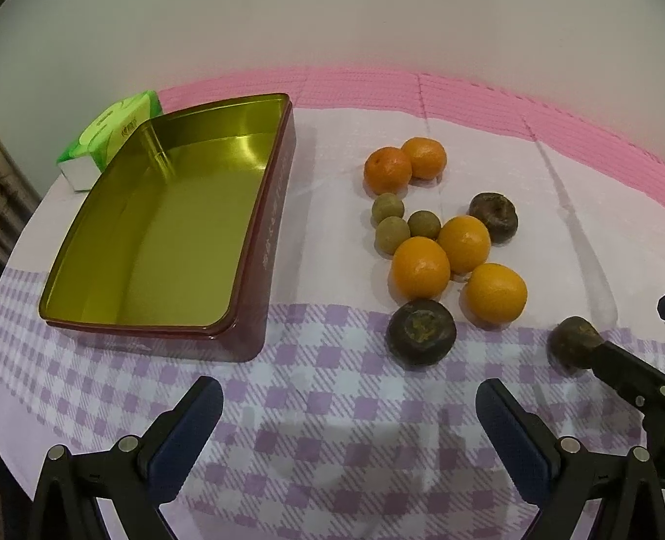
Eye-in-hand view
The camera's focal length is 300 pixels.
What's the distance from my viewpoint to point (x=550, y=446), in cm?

Close to 5.4 cm.

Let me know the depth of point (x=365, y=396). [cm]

17.5 cm.

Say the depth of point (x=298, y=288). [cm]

Estimated at 21.8 cm.

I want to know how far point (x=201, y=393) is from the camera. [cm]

Roughly 8.6 cm.

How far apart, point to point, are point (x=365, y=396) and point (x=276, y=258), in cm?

roughly 12.3 cm

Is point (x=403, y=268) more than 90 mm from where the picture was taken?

yes

